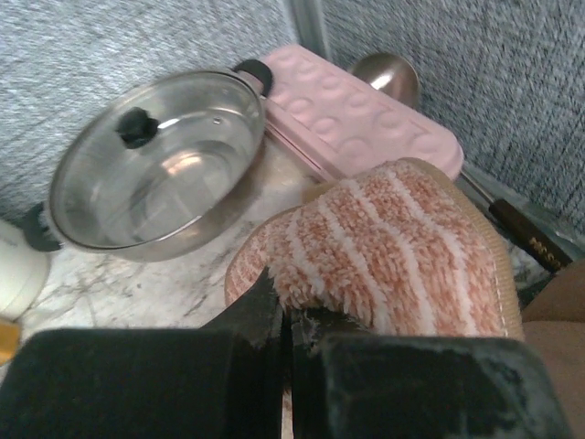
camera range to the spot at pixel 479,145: 16.0 inches.
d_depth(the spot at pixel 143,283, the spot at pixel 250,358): 14.5 inches.
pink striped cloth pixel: 402,238
